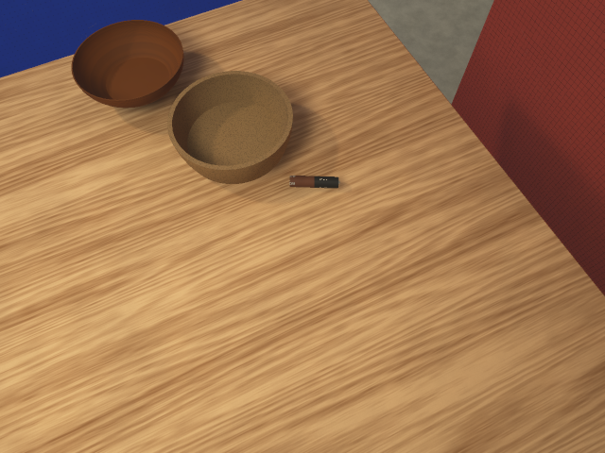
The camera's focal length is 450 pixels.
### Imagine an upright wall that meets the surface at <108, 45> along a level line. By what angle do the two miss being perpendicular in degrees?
about 55°

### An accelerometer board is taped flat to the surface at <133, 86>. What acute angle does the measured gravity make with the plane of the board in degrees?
about 90°

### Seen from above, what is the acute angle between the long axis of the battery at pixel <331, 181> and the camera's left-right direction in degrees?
about 3°

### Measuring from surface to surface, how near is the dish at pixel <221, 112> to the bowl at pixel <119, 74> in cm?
about 1.7 centimetres

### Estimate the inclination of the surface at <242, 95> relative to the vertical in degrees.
about 16°

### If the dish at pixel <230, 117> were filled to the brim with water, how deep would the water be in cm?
about 3.1 centimetres

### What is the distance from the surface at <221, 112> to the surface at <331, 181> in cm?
about 13.5 centimetres

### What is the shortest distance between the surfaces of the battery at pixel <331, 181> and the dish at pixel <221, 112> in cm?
about 1.8 centimetres

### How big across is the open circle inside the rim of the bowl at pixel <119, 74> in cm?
about 10.4 centimetres

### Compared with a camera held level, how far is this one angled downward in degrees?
about 64°

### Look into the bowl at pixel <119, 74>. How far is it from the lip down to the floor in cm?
about 2.9 centimetres

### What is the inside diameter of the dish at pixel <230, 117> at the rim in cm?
about 10.4 centimetres

